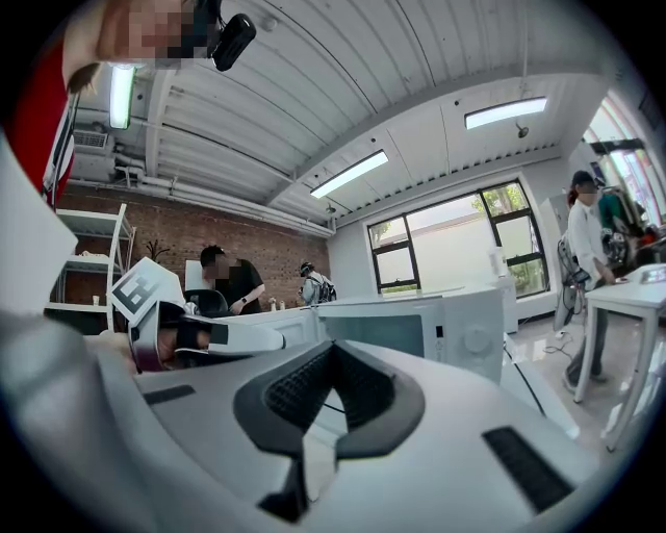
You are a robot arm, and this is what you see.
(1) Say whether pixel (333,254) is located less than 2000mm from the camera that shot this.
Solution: No
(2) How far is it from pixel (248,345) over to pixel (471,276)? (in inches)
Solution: About 125.0in apart.
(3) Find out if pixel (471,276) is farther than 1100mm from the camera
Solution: Yes
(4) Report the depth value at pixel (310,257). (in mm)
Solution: The depth is 3379mm.
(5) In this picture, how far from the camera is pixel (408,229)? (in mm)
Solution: That's 2892mm.
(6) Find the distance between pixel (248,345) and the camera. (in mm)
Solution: I'd say 113mm.
